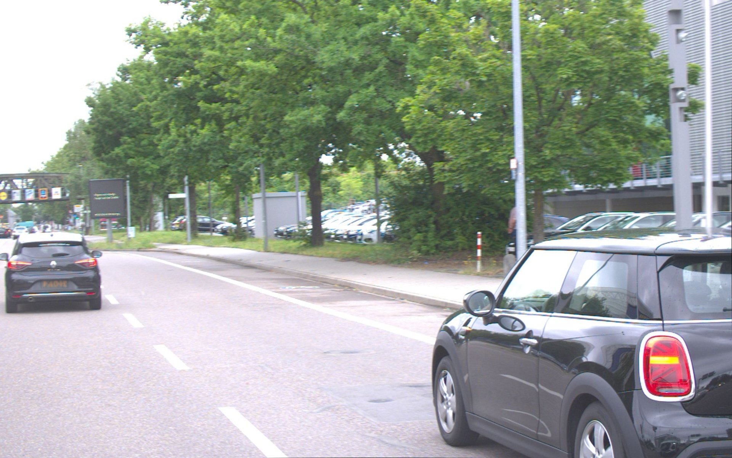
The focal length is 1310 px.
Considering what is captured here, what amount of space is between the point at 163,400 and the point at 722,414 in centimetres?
709

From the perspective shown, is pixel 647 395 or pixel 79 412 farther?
pixel 79 412

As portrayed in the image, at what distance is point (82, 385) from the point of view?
42.7 ft

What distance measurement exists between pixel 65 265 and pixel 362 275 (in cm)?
1120

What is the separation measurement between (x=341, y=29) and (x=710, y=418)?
29.5m

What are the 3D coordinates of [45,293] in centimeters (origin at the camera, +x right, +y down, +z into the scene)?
(-548, 118, 2248)

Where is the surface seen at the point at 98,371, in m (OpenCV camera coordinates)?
(-2.86, 1.58, 14.11)

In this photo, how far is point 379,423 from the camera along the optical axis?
10.0 meters

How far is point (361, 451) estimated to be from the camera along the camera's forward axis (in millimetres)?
8964

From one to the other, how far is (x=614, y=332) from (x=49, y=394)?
23.9 ft

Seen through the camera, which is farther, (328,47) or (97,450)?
(328,47)

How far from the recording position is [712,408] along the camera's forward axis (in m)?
5.48

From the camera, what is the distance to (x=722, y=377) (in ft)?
18.4

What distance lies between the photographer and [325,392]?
1211 cm

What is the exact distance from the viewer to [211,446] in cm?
911

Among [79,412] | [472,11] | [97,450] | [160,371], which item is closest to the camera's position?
[97,450]

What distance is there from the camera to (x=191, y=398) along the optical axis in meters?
11.8

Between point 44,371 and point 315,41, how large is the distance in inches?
832

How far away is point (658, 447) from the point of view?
5649 mm

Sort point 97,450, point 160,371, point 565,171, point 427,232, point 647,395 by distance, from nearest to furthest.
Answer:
point 647,395 → point 97,450 → point 160,371 → point 565,171 → point 427,232

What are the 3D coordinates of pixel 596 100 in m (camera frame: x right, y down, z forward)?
(5.60, -2.96, 31.41)

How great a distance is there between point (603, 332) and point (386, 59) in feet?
90.5

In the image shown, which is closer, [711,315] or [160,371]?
[711,315]
